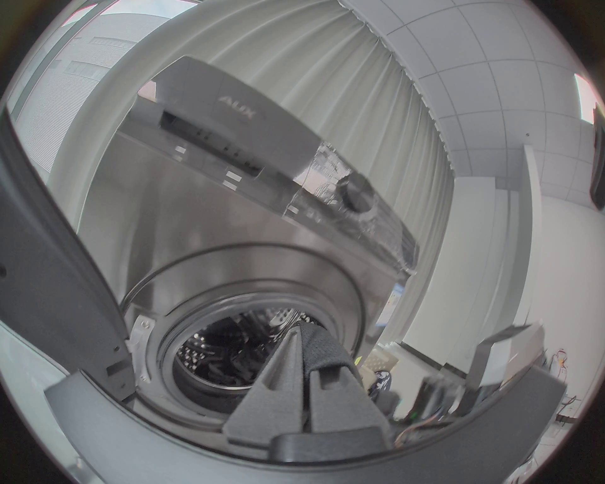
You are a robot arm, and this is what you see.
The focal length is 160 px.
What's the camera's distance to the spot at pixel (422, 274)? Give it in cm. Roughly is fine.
168 centimeters
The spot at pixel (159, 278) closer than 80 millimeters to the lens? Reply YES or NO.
NO
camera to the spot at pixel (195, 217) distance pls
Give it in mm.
140 millimeters
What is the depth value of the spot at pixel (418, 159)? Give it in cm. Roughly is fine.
123 centimeters
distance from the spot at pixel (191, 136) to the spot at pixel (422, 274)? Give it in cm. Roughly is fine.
225 centimeters
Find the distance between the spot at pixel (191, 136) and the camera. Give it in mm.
120 millimeters
